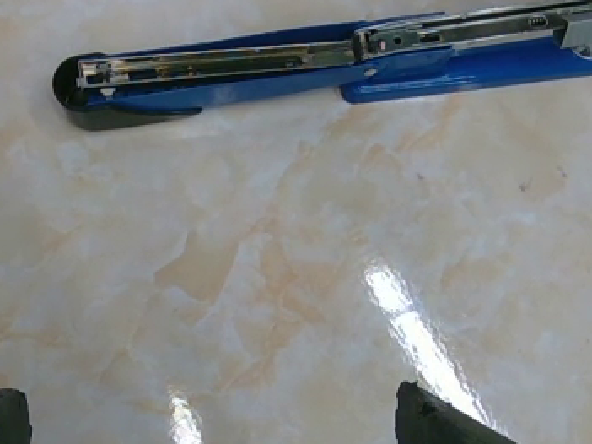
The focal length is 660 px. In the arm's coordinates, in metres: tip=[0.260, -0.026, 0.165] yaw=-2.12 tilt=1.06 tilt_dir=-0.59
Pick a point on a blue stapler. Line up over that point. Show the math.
Blue stapler: at (415, 56)
Spot straight below the gripper: (189, 426)
Error right in the picture ≈ 0.103 m
Error up in the picture ≈ 0.169 m
Picture right, in the arm's axes = (cos(yaw), sin(yaw)) = (cos(-2.12), sin(-2.12)) = (-0.522, -0.853)
Picture up, in the arm's axes = (-sin(yaw), cos(yaw)) = (0.853, -0.522)
Move = error right · picture right + error up · picture up = 0.103 · (-0.522, -0.853) + 0.169 · (0.853, -0.522) = (0.090, -0.176) m
Goal = tip + move = (0.260, -0.026) + (0.090, -0.176) = (0.350, -0.202) m
Distance to move = √(0.090² + (-0.176)²) = 0.198 m
Lined up before the move (within 0.02 m)? 0.198 ≥ 0.02, so no
